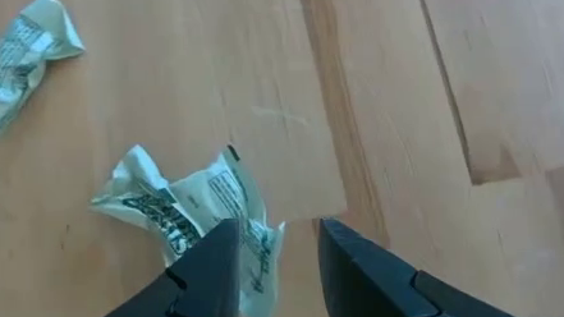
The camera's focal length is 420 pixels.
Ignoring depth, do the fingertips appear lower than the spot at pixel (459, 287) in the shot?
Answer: no
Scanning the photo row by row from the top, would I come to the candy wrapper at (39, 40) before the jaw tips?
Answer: yes
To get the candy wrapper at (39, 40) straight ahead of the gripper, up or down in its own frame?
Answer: up
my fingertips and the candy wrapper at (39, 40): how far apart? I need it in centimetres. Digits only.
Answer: 12
